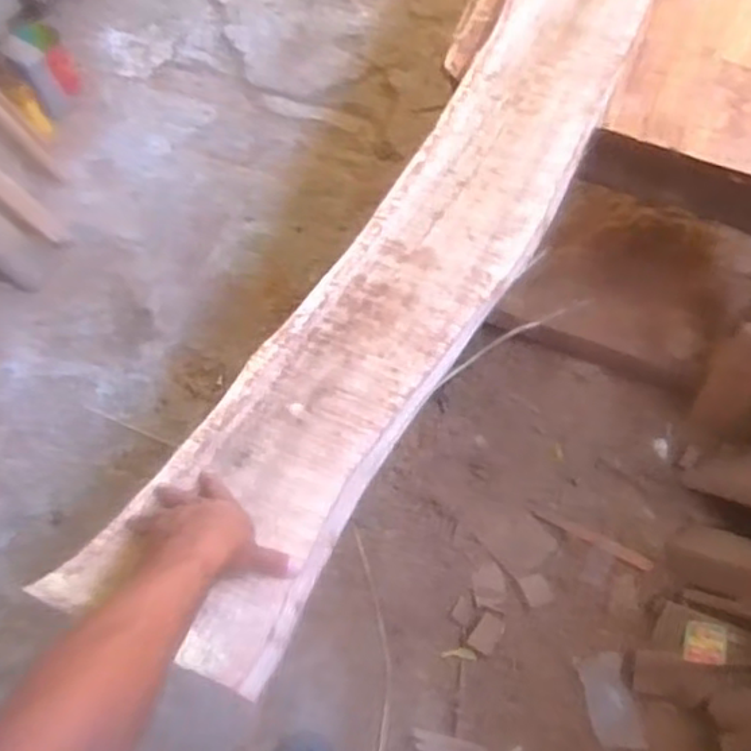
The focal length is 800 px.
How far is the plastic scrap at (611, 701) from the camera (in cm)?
146.8
